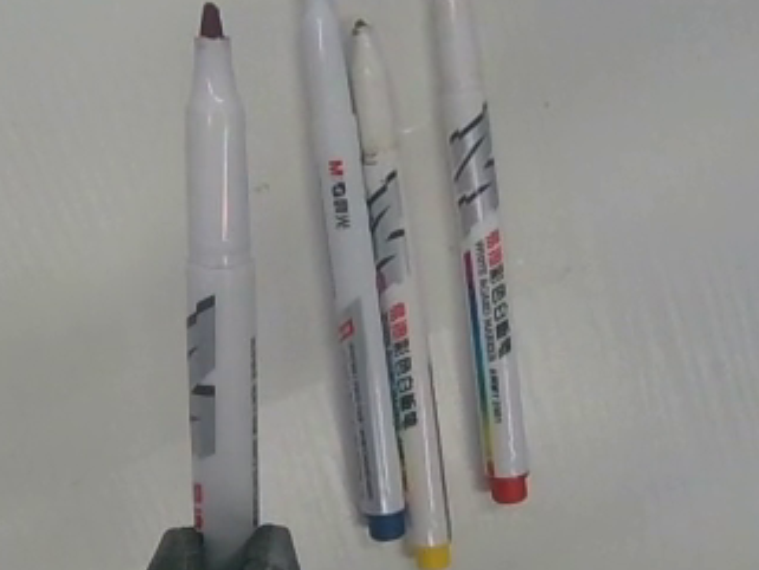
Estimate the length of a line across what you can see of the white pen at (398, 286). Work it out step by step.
Real span ≈ 12.9 cm
Endpoints: (367, 23), (433, 568)
Span in the image = √((433 − 367)² + (568 − 23)²) = 549 px
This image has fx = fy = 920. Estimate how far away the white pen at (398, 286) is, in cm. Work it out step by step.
Distance from the camera = focal length × real span / span in the image = 920 × 12.9 / 549 = 21.6 cm
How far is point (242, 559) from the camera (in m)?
0.13
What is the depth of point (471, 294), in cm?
21.9
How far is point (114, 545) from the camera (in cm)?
21.4
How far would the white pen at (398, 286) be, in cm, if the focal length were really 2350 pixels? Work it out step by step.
Distance from the camera = focal length × real span / span in the image = 2350 × 12.9 / 549 = 55.2 cm
